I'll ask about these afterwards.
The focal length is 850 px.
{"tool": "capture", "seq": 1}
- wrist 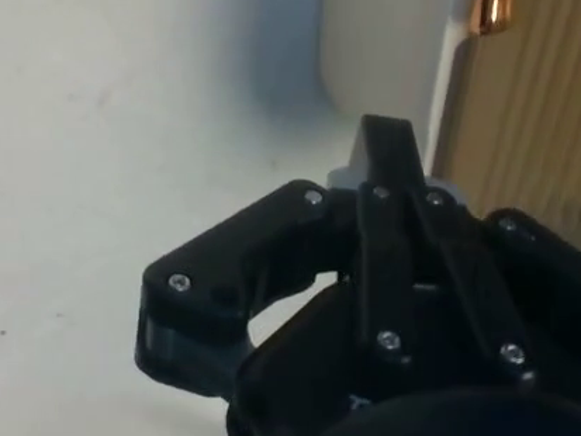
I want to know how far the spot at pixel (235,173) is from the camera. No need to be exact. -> 54 centimetres
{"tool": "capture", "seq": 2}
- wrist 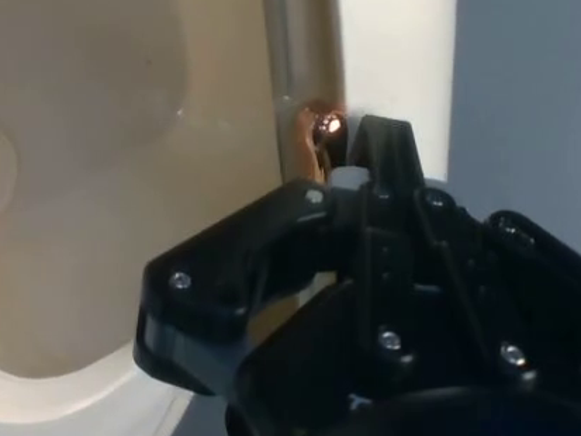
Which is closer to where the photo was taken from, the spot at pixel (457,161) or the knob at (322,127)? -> The knob at (322,127)
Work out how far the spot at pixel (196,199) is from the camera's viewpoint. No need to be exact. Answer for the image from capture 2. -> 52 centimetres
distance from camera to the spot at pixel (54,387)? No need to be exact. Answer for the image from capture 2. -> 40 centimetres
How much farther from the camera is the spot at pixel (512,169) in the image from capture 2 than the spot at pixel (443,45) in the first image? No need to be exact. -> 82 centimetres
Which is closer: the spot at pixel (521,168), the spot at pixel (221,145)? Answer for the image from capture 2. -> The spot at pixel (221,145)
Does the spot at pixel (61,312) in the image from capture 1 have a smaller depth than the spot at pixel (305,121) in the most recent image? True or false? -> False
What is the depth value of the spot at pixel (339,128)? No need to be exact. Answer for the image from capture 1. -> 56 centimetres
